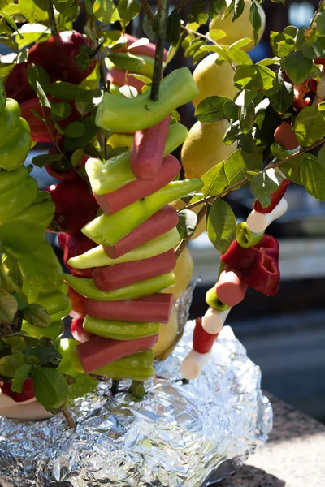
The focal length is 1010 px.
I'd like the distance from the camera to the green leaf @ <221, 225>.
934 mm.
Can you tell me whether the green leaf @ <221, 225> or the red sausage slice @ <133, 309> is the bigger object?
The red sausage slice.
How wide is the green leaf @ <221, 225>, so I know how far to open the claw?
27 mm.
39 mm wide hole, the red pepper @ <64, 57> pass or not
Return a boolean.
False
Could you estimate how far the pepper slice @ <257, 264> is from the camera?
1014 mm.
